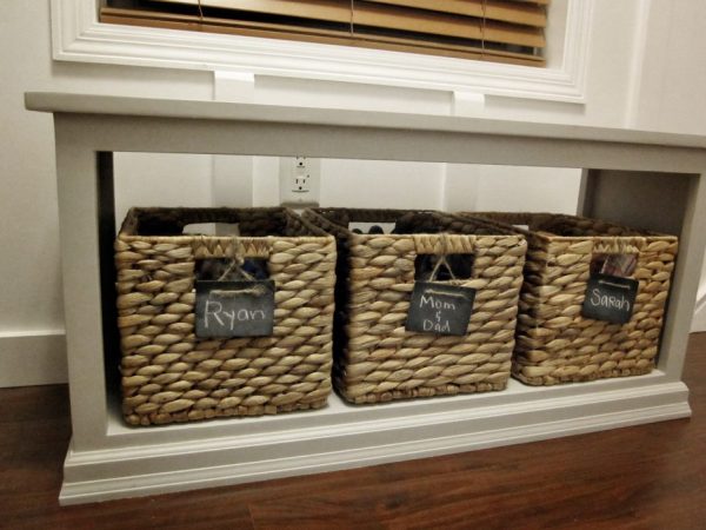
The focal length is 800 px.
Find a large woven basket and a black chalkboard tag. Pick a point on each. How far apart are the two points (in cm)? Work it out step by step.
Large woven basket: at (388, 305), depth: about 113.2 cm
Black chalkboard tag: at (234, 309), depth: about 105.3 cm
Offset across the image: about 20.6 cm
Depth offset = 113.2 - 105.3 = 7.9 cm
Straight-line distance = sqrt(offset across the image^2 + depth offset^2) = sqrt(20.6^2 + 7.9^2) = 22.1 cm
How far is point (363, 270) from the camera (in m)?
1.110
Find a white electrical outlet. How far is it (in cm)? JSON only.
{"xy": [300, 181], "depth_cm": 146.4}
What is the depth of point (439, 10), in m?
1.555
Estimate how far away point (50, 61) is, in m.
1.285
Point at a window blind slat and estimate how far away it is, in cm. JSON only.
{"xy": [310, 35], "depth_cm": 147.9}
